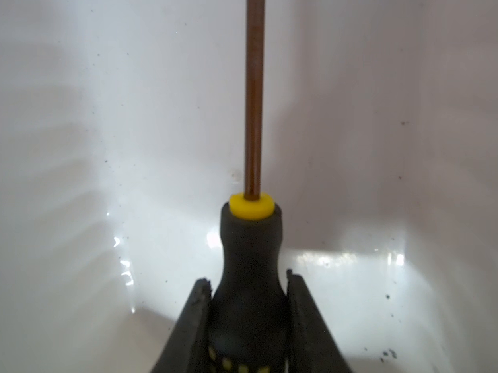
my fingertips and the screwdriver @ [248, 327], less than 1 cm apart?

no

